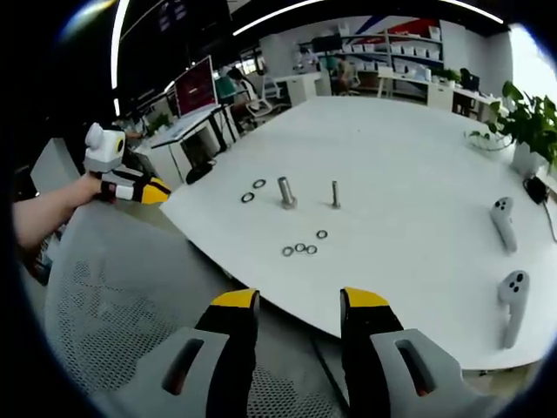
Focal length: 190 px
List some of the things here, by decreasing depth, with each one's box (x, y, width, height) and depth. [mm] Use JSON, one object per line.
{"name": "computer monitor", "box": [175, 56, 43, 60], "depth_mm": 637}
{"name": "metal bolt", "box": [278, 177, 19, 32], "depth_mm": 365}
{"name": "metal bolt", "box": [332, 180, 9, 29], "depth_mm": 343}

